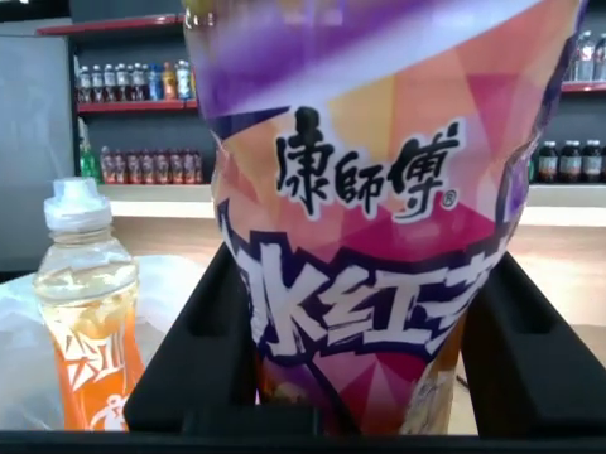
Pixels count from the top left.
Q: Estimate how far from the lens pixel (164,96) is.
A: 6.3 feet
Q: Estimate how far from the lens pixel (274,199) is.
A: 0.2 feet
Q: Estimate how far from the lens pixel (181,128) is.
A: 6.7 feet
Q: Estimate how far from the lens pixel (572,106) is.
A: 5.7 feet
